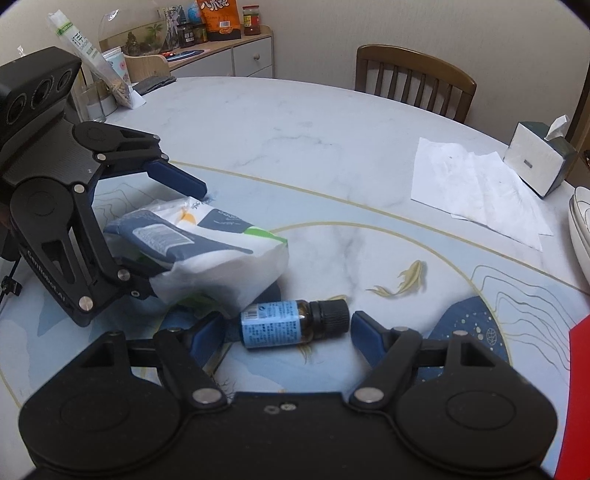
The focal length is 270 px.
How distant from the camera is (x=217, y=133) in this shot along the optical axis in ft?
1.049

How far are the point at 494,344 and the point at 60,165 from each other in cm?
31.8

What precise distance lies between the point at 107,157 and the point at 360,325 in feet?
0.643

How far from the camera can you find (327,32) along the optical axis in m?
0.808

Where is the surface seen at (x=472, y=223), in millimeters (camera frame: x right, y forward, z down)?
(178, 221, -28)

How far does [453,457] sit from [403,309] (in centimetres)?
14.7

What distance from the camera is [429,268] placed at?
19.2 centimetres

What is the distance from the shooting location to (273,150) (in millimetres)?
290

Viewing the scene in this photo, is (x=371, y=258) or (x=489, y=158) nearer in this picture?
(x=371, y=258)

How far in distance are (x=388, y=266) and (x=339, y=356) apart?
0.258 feet

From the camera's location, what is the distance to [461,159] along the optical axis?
0.284m

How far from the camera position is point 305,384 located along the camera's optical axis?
0.469ft

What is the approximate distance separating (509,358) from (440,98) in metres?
1.005

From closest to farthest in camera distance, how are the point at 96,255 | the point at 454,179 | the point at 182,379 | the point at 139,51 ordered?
1. the point at 182,379
2. the point at 96,255
3. the point at 454,179
4. the point at 139,51

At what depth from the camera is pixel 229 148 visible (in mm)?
295

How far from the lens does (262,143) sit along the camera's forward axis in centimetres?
30.0

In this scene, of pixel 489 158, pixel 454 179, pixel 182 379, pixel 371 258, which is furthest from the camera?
pixel 489 158

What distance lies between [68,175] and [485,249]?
32.8 cm

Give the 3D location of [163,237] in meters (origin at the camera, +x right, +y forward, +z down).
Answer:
(-0.061, 0.124, -0.007)

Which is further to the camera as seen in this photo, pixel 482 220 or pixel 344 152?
pixel 344 152

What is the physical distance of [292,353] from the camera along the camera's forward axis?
0.509ft

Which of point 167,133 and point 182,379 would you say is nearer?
point 182,379

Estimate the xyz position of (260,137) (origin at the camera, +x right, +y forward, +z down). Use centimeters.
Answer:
(-3.4, 30.9, -13.7)
